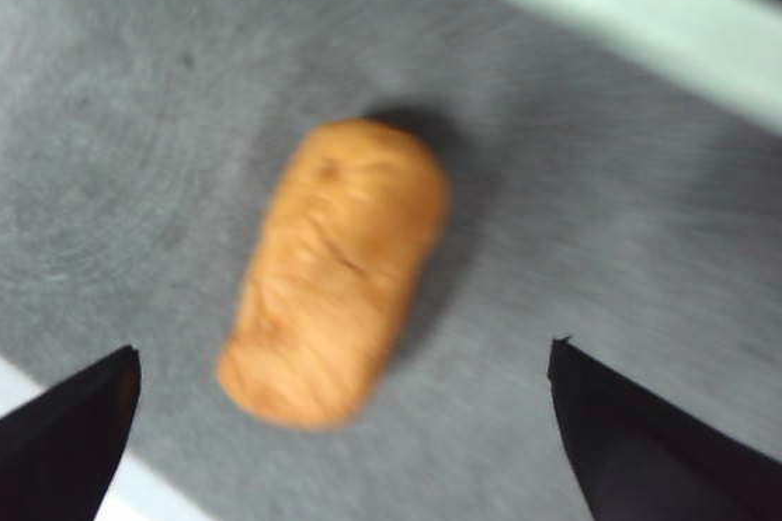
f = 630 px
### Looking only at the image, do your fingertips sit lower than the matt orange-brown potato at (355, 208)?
Yes.

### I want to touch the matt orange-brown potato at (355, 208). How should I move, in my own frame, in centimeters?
It needs 0.2 cm right, 1.3 cm up and 5.1 cm forward.

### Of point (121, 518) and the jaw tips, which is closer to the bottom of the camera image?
Point (121, 518) is nearer the bottom of the camera image than the jaw tips.

